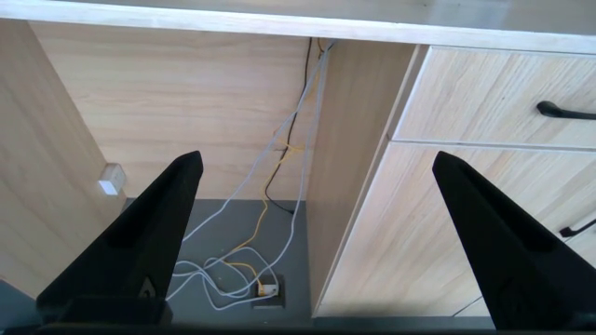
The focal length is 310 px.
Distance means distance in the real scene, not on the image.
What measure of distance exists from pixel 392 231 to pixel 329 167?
0.940ft

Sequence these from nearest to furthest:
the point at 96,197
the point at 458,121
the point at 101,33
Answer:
the point at 458,121 < the point at 101,33 < the point at 96,197

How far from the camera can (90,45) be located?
2.756ft

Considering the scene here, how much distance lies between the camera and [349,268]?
0.72m

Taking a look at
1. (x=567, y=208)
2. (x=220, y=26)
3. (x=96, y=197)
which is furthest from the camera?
(x=96, y=197)

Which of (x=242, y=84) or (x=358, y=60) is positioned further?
(x=242, y=84)

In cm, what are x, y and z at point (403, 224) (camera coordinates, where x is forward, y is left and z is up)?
(57.9, -19.8, -9.6)

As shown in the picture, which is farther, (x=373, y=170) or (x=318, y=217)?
(x=318, y=217)

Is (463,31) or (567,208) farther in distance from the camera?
(567,208)

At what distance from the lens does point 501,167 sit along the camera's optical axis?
0.41m

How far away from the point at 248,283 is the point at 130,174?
635 millimetres

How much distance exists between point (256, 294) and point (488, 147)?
0.95m

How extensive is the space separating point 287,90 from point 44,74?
0.68 m

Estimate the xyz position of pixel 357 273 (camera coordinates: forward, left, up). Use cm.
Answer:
(74.5, -14.2, -24.0)

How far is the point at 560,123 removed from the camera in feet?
1.27

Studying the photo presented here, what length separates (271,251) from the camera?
1220 mm

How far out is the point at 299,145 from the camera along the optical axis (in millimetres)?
1123

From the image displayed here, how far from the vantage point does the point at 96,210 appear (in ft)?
3.60

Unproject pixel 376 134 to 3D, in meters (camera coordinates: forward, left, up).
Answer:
(0.479, -0.122, 0.061)

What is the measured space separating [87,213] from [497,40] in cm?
121.4

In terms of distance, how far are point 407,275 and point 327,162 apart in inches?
13.91

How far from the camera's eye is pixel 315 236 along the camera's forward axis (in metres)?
1.06

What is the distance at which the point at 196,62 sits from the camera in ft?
2.92
